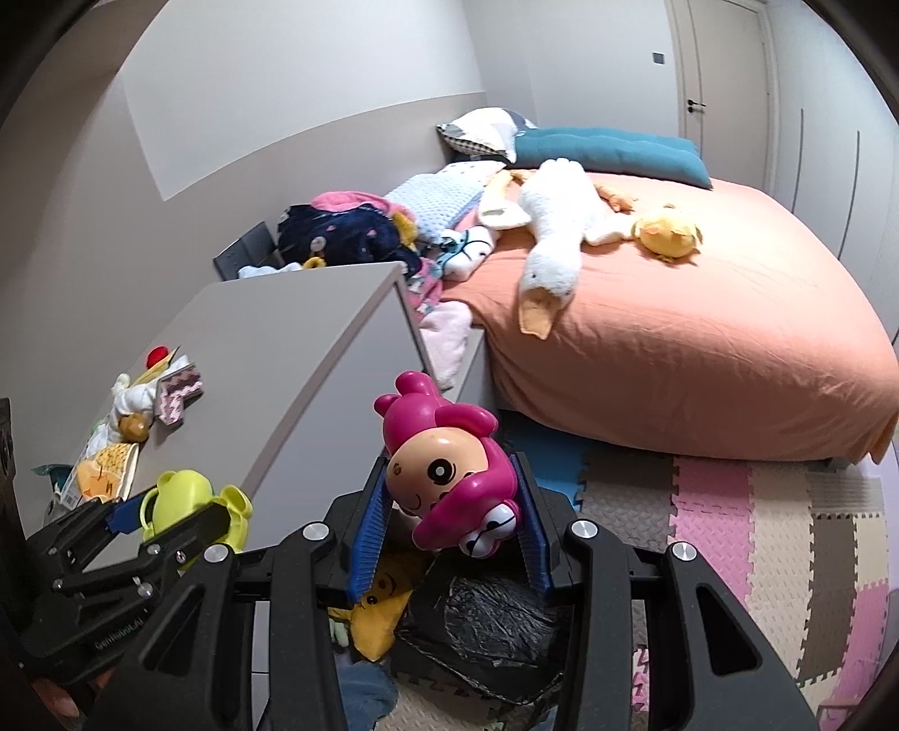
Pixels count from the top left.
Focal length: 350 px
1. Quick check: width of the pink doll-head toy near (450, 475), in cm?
3.7
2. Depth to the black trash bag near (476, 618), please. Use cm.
69.5
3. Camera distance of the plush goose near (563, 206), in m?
0.848
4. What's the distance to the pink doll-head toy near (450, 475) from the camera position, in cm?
9.5
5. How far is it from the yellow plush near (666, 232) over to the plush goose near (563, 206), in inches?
12.2
